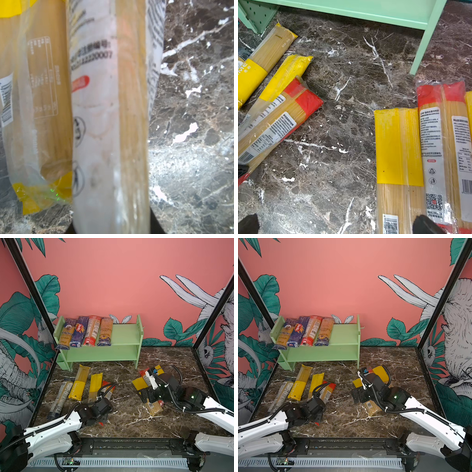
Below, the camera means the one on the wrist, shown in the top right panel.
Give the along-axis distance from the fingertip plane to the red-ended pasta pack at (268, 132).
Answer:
~8.7 inches.
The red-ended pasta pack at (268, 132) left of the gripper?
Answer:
Yes.
